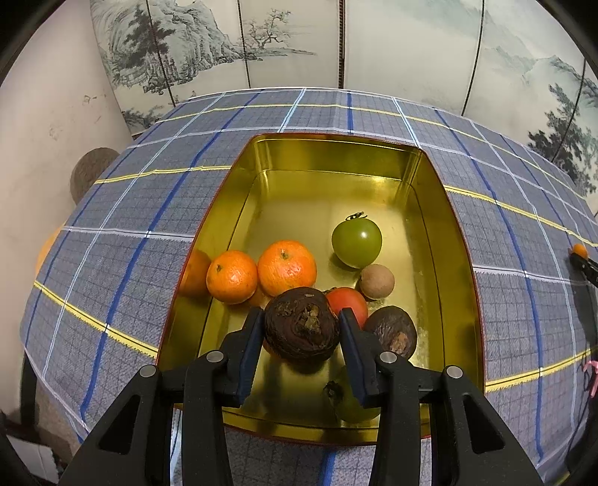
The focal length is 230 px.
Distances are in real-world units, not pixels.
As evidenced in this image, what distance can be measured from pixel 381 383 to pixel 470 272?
9.9cm

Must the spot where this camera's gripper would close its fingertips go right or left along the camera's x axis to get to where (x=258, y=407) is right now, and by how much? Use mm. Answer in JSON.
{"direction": "left", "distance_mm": 25}

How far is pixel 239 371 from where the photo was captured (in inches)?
2.66

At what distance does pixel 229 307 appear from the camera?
15.9cm

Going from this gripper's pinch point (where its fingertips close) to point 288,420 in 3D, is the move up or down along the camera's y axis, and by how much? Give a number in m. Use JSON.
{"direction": "down", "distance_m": 0.070}

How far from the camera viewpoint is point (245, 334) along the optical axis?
0.285 feet

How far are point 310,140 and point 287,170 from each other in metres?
0.046

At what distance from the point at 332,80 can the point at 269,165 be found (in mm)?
718

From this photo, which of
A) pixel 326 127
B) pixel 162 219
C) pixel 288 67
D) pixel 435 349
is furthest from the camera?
pixel 288 67

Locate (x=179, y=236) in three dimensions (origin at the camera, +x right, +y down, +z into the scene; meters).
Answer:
(-0.117, -0.015, 0.202)

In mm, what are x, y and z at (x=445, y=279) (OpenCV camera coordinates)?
(111, 20, 149)

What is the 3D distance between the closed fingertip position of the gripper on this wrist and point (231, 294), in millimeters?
46

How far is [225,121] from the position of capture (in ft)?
1.140

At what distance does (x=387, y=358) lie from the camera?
0.070m

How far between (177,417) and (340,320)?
136 mm

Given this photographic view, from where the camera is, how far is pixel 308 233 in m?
0.195

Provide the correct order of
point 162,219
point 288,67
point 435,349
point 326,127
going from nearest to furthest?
point 435,349, point 162,219, point 326,127, point 288,67

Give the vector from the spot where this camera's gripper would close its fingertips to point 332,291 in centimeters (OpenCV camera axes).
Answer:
(2.1, -1.0, 1.0)

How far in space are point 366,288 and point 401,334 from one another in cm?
4.0

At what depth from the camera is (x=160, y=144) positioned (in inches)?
12.98

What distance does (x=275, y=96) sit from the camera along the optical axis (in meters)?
0.411

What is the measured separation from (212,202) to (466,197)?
0.276 m

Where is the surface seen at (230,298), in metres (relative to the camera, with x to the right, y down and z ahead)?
(-0.045, 0.030, 0.144)

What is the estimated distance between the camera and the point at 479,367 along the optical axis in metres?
0.084

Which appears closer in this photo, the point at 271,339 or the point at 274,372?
the point at 271,339

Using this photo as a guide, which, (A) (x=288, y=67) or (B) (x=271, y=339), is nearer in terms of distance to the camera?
(B) (x=271, y=339)

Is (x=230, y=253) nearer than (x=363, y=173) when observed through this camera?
Yes
